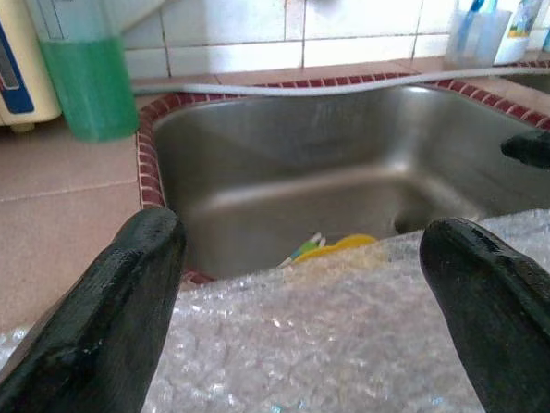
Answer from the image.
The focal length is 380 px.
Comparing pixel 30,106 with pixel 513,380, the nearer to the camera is pixel 513,380.
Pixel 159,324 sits 0.082 m from the camera.
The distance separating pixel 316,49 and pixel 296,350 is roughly 0.499 m.
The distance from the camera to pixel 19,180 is 0.278 m.
